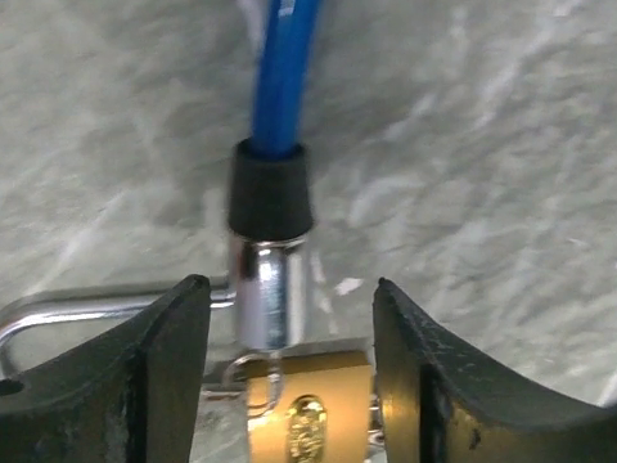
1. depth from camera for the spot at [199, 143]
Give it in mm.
It's 152 millimeters away.
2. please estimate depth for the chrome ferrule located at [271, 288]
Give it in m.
Depth: 0.156 meters.
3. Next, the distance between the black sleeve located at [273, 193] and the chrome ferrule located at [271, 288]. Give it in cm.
It comes to 2.9 centimeters.
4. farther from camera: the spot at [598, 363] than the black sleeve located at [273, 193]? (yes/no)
Yes
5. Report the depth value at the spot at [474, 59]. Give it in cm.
Roughly 15.5 centimeters from the viewpoint.
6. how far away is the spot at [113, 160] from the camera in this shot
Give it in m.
About 0.150 meters from the camera.
